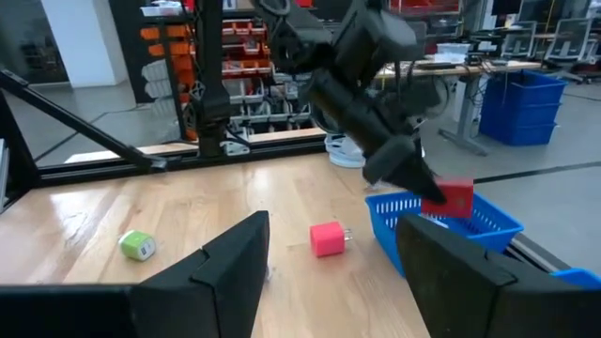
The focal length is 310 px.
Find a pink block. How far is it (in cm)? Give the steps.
Position in the image: (326, 234)
Opposite edges: (311, 242), (343, 236)
Apparent size = sqrt((343 - 311)^2 + (242 - 236)^2) = 33 px
True size: about 4.2 cm
Distance = focal length * true size / apparent size = 310 * 4.2 / 33 = 39.5 cm
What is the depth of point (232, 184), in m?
0.593
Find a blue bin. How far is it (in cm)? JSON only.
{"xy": [401, 202], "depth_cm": 42.5}
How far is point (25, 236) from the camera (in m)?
0.464
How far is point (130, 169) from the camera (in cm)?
63.5
